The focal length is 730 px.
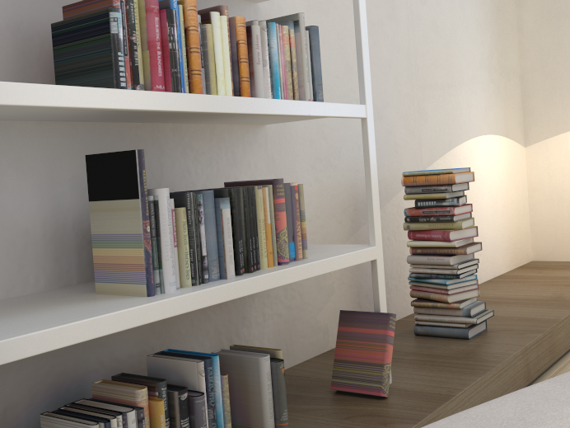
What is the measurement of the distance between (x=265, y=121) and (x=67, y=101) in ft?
3.65

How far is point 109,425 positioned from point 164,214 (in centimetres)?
47

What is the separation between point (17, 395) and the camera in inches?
74.1

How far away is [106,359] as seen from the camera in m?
2.10

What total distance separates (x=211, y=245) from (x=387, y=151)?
170cm

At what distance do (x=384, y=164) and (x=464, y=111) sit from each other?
100 centimetres

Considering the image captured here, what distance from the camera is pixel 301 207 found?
2.18 meters

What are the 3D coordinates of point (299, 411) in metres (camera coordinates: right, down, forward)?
(0.05, 0.60, 2.26)

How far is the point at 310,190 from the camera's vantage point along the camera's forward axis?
289 cm

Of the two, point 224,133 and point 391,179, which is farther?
point 391,179

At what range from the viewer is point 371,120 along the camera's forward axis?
7.85 ft

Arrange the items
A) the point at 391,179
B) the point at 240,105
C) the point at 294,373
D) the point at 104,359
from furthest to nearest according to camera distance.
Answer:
the point at 391,179
the point at 294,373
the point at 104,359
the point at 240,105

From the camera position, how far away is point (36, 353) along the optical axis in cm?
140

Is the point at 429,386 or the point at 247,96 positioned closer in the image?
the point at 247,96

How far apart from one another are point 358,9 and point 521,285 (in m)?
2.29

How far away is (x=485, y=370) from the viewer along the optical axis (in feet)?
8.21

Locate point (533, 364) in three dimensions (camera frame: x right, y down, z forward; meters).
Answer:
(0.97, 0.59, 2.84)

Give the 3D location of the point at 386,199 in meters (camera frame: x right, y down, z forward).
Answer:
(0.47, -0.07, 3.37)

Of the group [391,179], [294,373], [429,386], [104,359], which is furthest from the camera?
[391,179]

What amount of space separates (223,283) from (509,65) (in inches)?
138

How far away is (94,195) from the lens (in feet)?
5.88

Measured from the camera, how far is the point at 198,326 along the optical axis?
239 centimetres
